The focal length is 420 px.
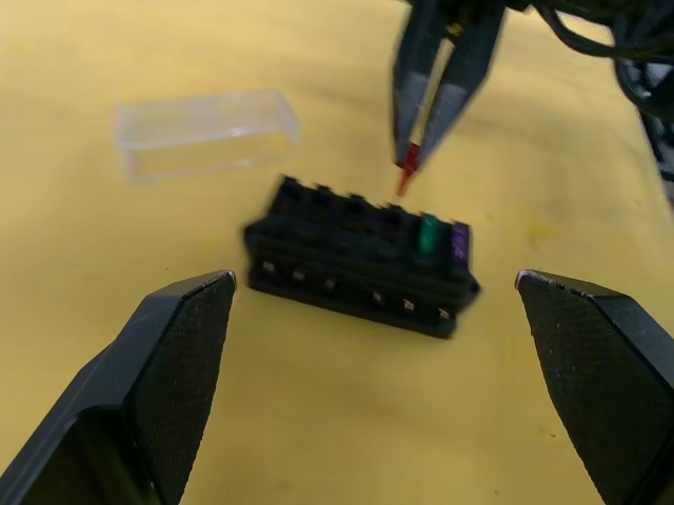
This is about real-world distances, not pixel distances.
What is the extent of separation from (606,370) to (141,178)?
21.1 cm

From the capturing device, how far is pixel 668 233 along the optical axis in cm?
25.7

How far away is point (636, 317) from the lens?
71 millimetres

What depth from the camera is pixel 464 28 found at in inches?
6.22

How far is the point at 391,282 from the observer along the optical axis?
7.06 inches

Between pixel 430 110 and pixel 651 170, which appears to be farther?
pixel 651 170

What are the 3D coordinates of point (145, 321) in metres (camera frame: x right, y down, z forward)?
(-0.032, 0.012, 0.069)

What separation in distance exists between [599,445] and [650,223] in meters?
0.251

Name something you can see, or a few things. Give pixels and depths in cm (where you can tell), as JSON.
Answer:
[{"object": "clear cover", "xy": [205, 129]}, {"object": "red fuse", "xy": [408, 168], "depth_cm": 16.5}]

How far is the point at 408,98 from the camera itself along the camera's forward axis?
0.154m

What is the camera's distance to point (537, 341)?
0.095m

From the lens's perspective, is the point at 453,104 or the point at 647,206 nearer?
the point at 453,104

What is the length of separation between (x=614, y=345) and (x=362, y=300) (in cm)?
12.3

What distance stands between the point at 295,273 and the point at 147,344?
12.3 centimetres

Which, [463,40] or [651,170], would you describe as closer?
[463,40]

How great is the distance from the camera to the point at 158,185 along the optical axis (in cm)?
21.3

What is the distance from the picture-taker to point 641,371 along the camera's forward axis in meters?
0.062

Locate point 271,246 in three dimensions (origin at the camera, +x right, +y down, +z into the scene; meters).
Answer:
(-0.028, -0.002, 0.179)
